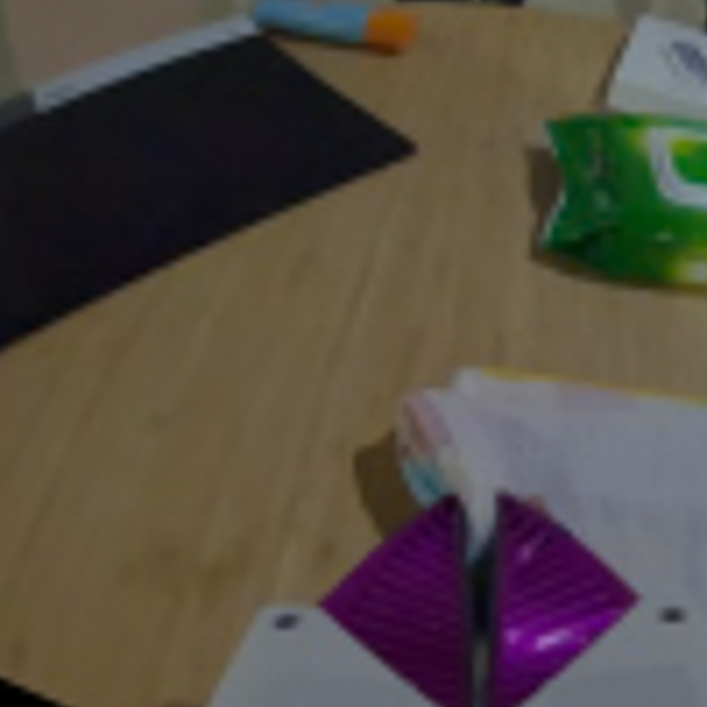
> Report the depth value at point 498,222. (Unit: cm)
31.9 cm
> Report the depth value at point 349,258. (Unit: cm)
30.3 cm
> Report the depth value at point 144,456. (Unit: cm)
23.2 cm
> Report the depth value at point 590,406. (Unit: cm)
22.5 cm
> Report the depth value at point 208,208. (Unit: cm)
32.4 cm
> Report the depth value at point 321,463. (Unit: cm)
23.0 cm
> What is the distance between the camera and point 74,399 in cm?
24.9 cm
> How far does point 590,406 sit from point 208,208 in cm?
22.0 cm
